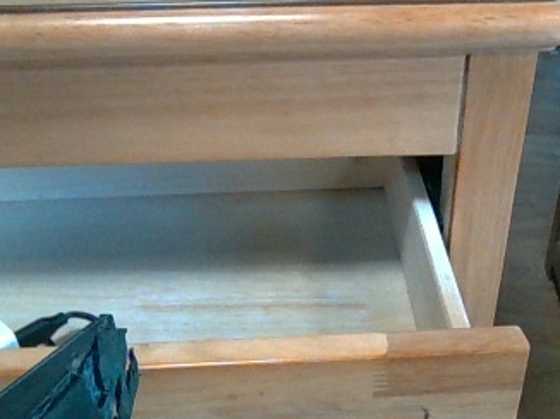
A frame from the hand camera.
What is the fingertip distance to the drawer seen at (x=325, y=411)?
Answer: ~19.7 cm
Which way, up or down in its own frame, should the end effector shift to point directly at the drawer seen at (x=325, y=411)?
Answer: down
